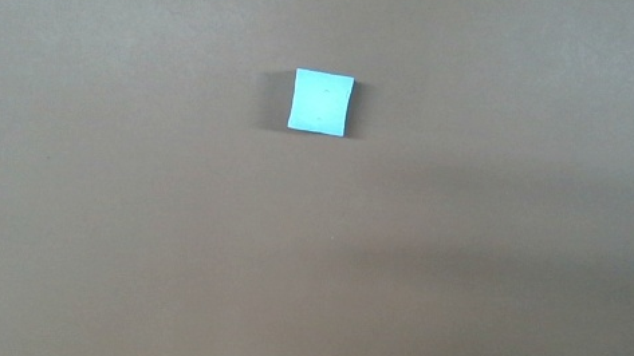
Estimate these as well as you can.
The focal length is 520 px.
Prompt: Teleop here, how wide is the light blue block so I can set the jaws?
A. 8.0 in
B. 4.3 in
C. 15.2 in
D. 2.3 in
Response: D

Prompt: How far back from the lens is the light blue block?
A. 80.6 in
B. 21.2 in
C. 41.4 in
D. 157.2 in
Response: B

